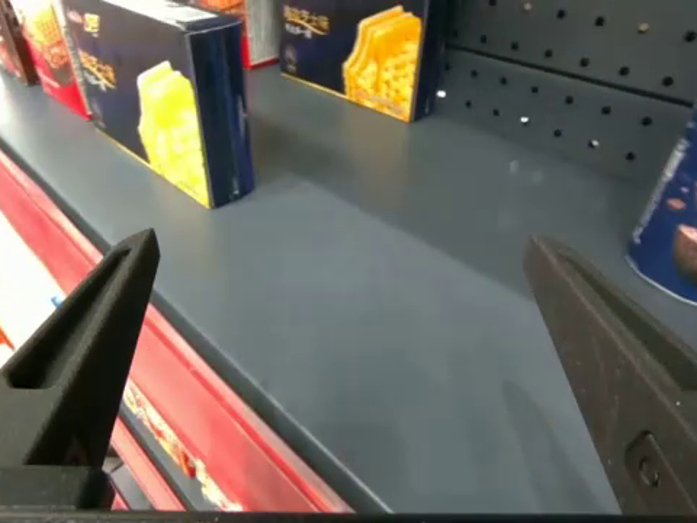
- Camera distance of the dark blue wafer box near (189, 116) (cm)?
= 24.2
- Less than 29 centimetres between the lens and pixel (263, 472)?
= Yes
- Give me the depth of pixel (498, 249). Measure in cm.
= 27.5
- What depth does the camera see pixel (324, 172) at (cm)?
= 32.4
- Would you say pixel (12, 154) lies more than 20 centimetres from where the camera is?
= Yes
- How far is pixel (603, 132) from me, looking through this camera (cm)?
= 33.7
